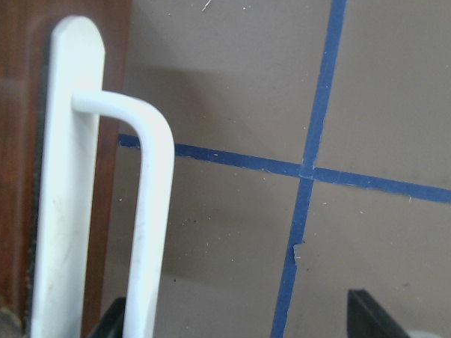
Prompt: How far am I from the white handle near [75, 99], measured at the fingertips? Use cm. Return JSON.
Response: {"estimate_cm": 11.0}

